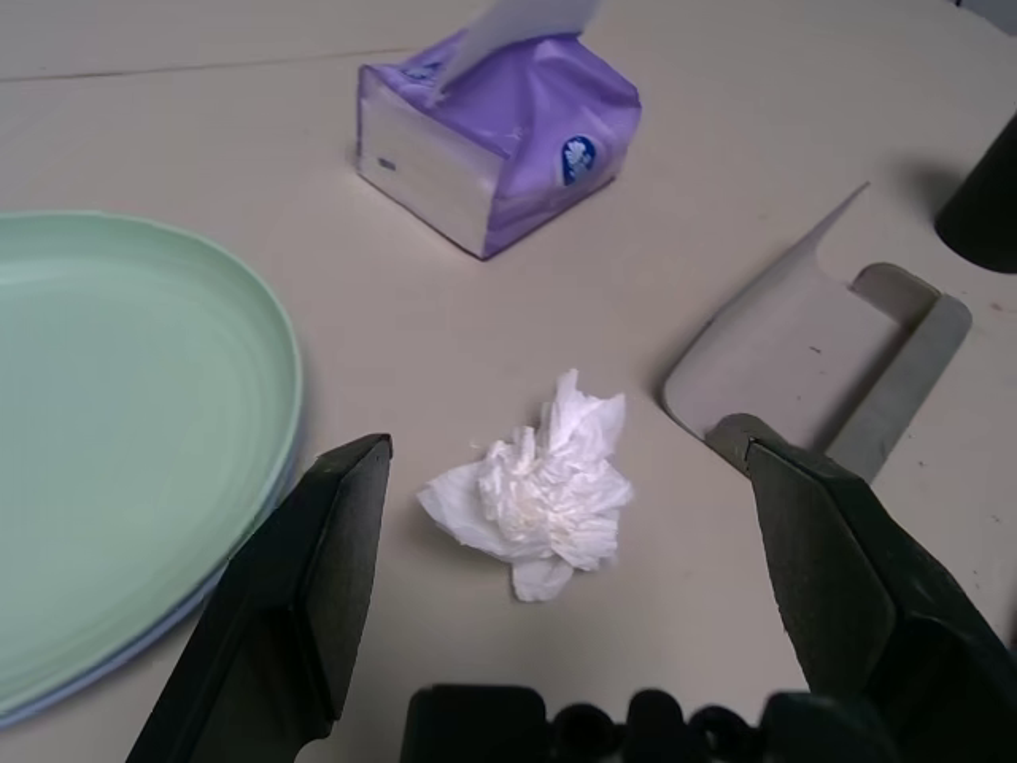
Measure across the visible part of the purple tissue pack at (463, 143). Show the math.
Physical span ≈ 13.2 cm
Opposite edges: (377, 185), (613, 71)
Span in the image = sqrt((613 - 377)^2 + (185 - 71)^2) = 262 px
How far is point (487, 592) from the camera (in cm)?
20.2
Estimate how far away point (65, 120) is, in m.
0.321
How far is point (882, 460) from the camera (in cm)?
23.2
